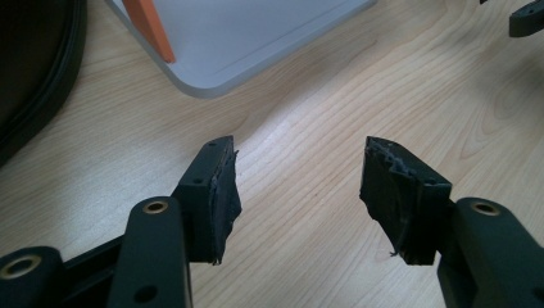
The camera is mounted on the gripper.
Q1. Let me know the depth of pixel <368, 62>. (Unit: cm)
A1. About 24.7 centimetres.

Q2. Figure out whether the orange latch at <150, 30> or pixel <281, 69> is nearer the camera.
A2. The orange latch at <150, 30>, it seems.

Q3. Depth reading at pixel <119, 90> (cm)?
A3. Somewhere near 17.3 centimetres.

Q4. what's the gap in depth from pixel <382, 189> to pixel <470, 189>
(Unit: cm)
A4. Looks like 14.2 centimetres.

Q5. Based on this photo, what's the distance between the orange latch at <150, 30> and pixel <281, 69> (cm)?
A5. Around 9.5 centimetres.

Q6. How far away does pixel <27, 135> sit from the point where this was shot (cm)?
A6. Roughly 14.6 centimetres.

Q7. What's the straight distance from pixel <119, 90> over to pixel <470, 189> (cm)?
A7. Approximately 27.4 centimetres.

